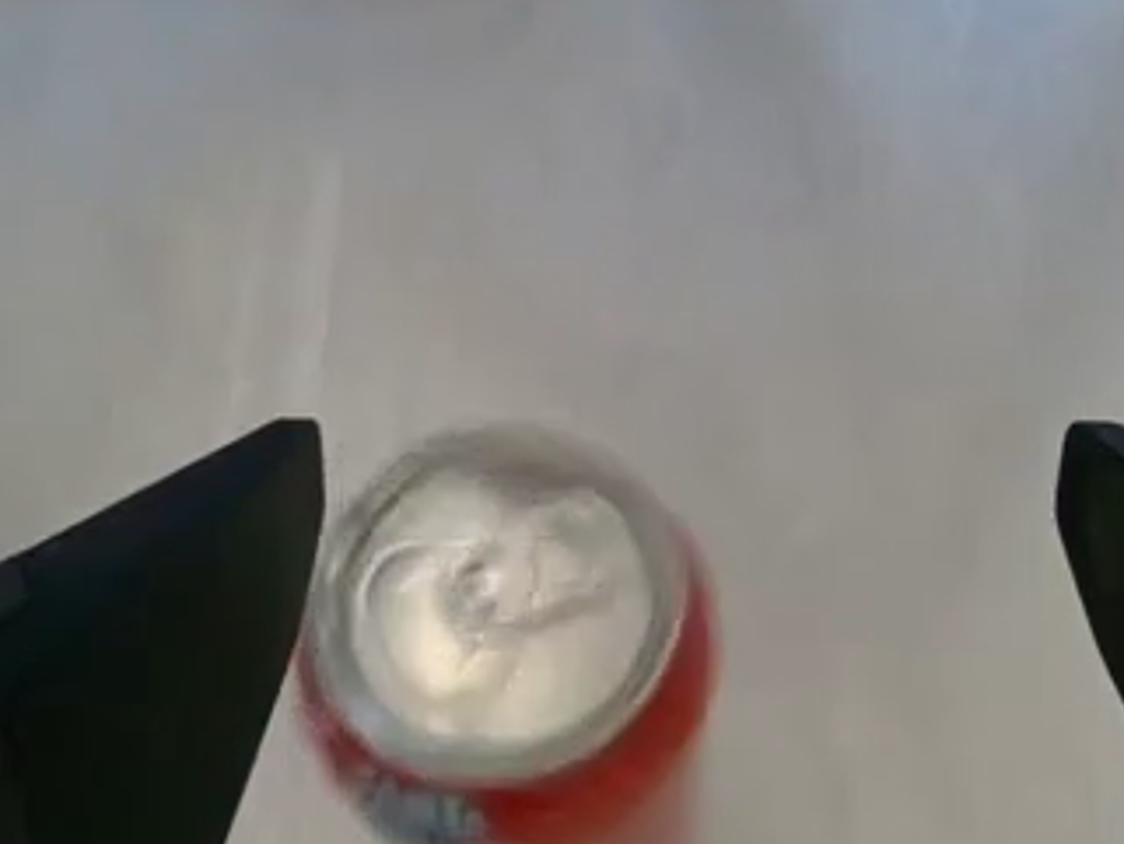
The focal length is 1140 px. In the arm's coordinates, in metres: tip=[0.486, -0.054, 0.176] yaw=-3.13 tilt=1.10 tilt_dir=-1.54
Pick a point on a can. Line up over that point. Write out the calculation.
Can: pixel (495, 639)
Spot straight below the gripper: (644, 716)
Offset right in the image ≈ -0.020 m
Offset up in the image ≈ 0.010 m
Image right, in the arm's axes = (cos(yaw), sin(yaw)) = (cos(-3.13), sin(-3.13)) = (-1.000, -0.012)
Image up, in the arm's axes = (-sin(yaw), cos(yaw)) = (0.012, -1.000)
Move = offset right · image right + offset up · image up = -0.020 · (-1.000, -0.012) + 0.010 · (0.012, -1.000) = (0.020, -0.010) m
Target = tip + move = (0.486, -0.054) + (0.020, -0.010) = (0.506, -0.064) m
Length of the move = √(0.020² + (-0.010)²) = 0.022 m
Lined up to begin with (within 0.02 m)? 0.022 ≥ 0.02, so no
